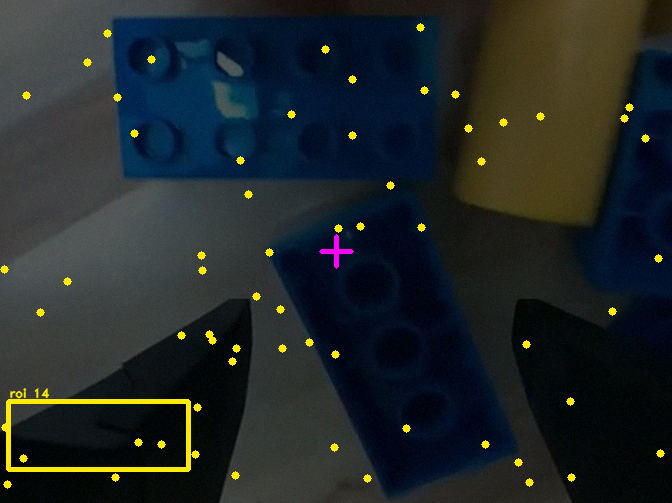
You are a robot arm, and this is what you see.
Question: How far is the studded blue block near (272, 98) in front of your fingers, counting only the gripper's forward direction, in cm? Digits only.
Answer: 1.0

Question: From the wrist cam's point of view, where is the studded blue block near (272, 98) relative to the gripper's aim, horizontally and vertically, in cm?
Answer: 2.1 left, 4.3 up

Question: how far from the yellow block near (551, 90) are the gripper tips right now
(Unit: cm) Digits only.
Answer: 5.5

